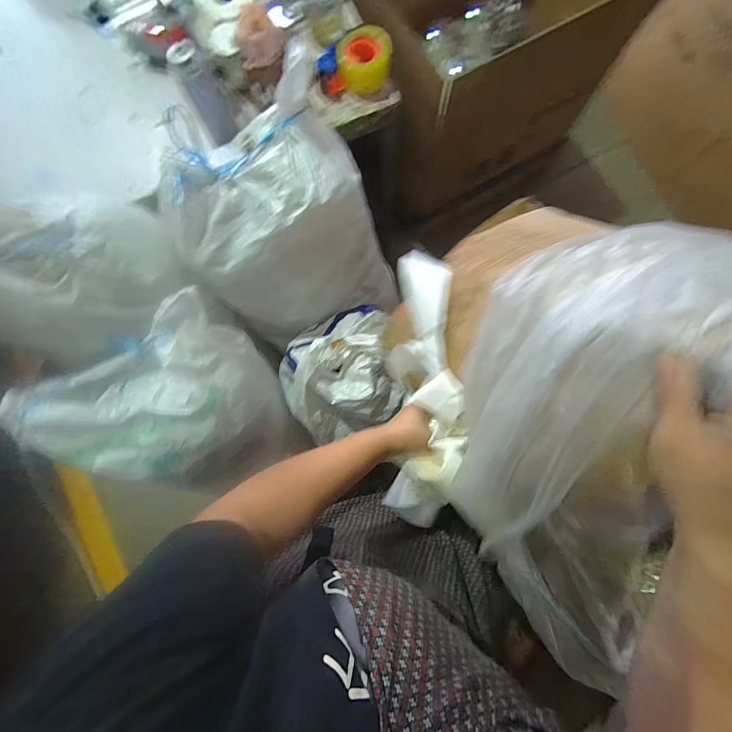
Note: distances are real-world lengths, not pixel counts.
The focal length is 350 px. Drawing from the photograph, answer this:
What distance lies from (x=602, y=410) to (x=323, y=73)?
2.825ft

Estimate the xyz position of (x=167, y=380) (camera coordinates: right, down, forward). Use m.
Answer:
(-0.376, 0.028, 0.661)

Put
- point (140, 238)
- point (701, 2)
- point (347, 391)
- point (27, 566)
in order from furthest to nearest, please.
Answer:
point (27, 566) > point (701, 2) > point (347, 391) > point (140, 238)

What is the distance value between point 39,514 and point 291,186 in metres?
1.59

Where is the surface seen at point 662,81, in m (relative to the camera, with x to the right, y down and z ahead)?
(1.079, -1.035, 1.266)

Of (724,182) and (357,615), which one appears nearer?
(357,615)

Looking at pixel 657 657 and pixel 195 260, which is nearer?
pixel 657 657

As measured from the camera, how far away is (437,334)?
0.50m

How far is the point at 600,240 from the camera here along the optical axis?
1.173 ft

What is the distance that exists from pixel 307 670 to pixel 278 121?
2.542 feet

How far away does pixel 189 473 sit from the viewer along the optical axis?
0.75 meters

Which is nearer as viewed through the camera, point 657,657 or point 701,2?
point 657,657

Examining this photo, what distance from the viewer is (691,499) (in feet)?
0.71

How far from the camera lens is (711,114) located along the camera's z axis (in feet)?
3.88

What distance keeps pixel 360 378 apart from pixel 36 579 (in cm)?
164.0

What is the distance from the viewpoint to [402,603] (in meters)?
0.29

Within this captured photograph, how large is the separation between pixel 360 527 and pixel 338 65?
0.97m

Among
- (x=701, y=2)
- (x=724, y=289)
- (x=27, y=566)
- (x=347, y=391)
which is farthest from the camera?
(x=27, y=566)

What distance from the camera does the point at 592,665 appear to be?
0.48 m

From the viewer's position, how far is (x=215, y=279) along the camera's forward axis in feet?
2.35

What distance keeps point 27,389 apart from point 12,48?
79.2cm

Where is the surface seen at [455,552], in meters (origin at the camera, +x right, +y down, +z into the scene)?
(0.168, 0.349, 0.653)

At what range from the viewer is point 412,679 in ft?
0.75
